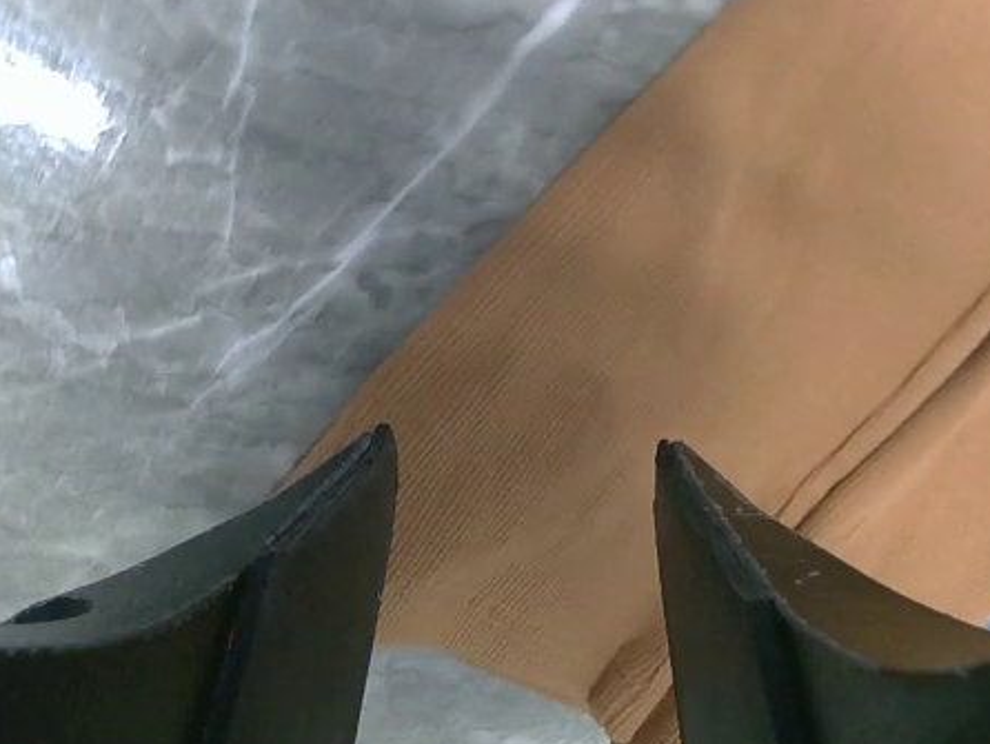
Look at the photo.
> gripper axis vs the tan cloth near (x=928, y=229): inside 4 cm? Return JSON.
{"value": false}
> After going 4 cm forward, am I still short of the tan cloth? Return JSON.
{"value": true}
